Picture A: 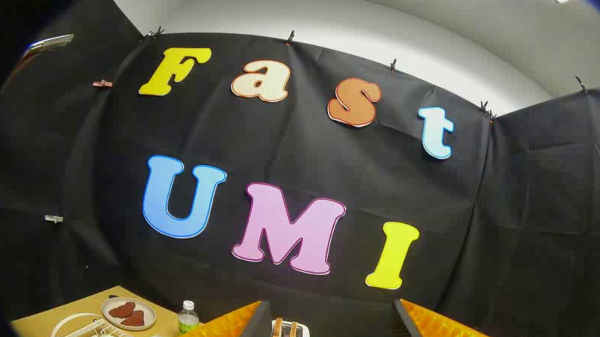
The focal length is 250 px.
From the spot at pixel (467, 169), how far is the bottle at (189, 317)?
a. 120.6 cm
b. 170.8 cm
a.
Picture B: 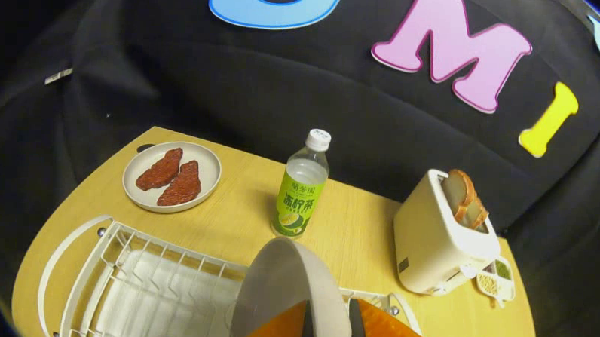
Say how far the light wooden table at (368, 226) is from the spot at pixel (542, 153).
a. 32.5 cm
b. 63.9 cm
b.
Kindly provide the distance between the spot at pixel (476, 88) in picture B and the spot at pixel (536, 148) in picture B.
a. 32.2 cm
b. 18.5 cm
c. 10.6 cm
a.
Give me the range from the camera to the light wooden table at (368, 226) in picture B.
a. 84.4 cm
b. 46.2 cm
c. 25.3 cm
b.
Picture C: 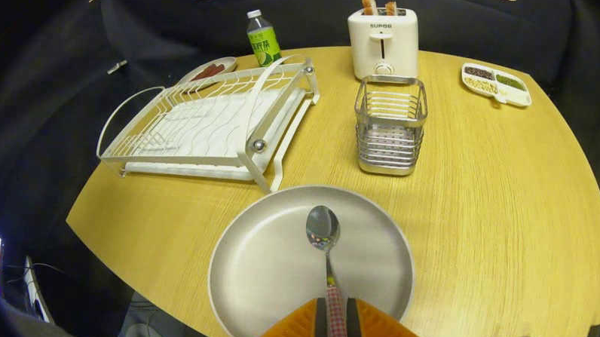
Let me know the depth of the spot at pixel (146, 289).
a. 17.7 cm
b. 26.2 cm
b.
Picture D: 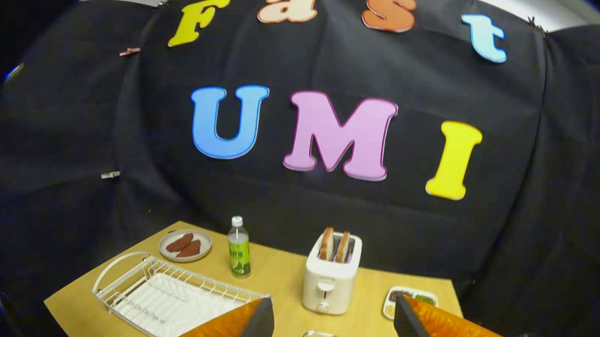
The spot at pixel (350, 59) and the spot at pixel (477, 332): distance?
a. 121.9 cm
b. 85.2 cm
b.
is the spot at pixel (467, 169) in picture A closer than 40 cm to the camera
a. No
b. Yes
a.
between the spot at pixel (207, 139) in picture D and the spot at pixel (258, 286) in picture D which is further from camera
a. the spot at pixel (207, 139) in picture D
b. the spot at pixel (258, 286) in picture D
a.
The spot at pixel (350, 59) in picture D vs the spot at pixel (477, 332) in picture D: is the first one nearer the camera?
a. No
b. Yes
a.
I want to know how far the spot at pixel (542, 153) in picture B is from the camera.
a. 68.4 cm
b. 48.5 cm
b.
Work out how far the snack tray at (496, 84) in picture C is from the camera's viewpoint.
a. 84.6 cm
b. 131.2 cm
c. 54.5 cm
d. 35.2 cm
d.
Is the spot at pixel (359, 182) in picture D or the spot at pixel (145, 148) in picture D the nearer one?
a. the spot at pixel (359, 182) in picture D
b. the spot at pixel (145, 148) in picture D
a.
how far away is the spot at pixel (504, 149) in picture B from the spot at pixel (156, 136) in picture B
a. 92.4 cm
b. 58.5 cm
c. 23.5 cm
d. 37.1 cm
a.
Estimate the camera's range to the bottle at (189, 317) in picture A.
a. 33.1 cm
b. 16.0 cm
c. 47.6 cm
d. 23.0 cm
c.
